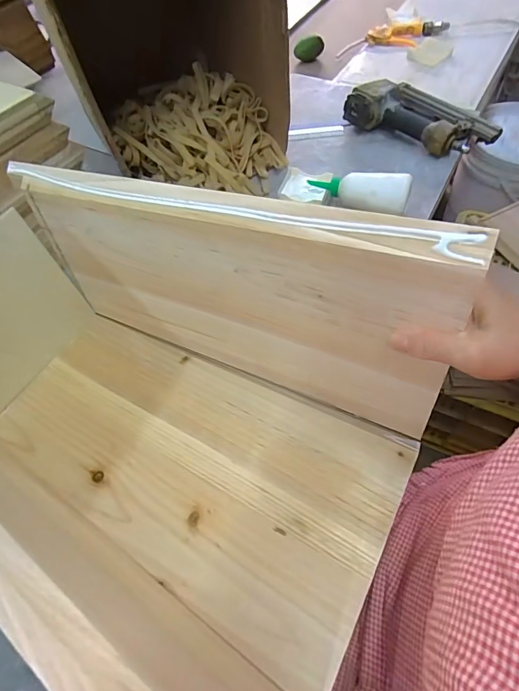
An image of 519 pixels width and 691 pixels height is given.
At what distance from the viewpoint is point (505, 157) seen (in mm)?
1079

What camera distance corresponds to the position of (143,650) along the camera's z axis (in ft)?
1.161

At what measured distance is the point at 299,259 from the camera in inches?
12.42

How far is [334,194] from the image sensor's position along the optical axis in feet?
2.030

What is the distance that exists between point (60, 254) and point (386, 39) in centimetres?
86.6

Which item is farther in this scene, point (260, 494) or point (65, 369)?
point (65, 369)

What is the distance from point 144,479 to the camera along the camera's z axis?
1.435ft

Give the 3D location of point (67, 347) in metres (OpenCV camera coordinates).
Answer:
(-0.235, 0.000, 0.524)

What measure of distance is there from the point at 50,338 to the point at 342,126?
60.6 centimetres

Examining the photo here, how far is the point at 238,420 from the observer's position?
45.8cm

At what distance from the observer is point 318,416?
44.9 cm

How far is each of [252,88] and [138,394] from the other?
1.717ft

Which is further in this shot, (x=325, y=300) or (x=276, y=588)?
(x=276, y=588)

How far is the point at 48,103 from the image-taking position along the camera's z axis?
48.7 cm

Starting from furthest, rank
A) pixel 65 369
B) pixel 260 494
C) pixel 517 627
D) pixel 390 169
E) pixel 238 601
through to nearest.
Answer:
1. pixel 390 169
2. pixel 65 369
3. pixel 260 494
4. pixel 238 601
5. pixel 517 627

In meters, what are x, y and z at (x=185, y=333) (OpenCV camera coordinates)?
(-0.082, -0.016, 0.477)

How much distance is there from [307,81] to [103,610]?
3.017 ft

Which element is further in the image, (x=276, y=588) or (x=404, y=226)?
(x=276, y=588)

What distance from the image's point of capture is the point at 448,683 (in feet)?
0.600

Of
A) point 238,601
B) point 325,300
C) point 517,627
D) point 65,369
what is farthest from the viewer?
point 65,369

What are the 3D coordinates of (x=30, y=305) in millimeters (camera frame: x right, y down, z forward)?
(-252, -47, 467)

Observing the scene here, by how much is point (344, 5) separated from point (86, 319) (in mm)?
1114

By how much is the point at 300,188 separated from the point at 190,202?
35.1 centimetres
